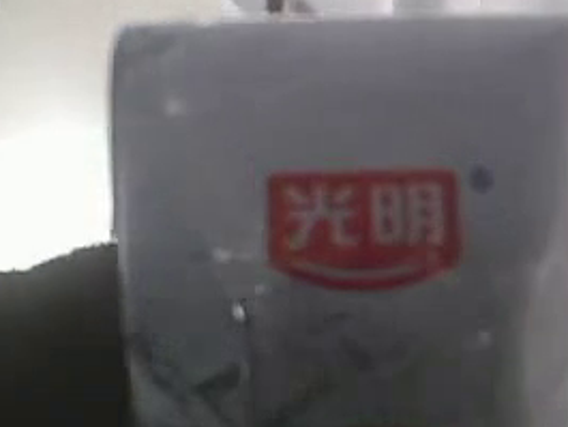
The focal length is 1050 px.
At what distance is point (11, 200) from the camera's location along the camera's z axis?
1031 millimetres

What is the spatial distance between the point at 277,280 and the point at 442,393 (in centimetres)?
1.6

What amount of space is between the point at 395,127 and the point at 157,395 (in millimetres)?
30

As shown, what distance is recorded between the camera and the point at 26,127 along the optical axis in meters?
1.235

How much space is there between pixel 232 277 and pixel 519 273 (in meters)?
0.024

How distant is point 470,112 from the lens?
85mm

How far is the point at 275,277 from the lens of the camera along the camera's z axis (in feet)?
0.285

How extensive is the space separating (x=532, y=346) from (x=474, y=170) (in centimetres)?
1.5

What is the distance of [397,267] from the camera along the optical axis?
0.085 metres

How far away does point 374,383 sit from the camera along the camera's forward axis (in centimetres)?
8.6

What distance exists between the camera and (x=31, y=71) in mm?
1454

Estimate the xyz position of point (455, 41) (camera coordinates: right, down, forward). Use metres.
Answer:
(0.014, -0.014, 0.085)

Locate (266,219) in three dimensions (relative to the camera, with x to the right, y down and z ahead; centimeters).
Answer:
(-0.1, 0.1, 8.7)

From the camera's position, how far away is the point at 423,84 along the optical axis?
0.086 metres

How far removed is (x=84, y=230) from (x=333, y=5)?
66.7cm

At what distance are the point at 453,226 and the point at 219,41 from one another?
2.4 cm

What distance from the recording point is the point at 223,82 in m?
0.088

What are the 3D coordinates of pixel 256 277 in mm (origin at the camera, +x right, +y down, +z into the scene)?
(-2, 5, 87)
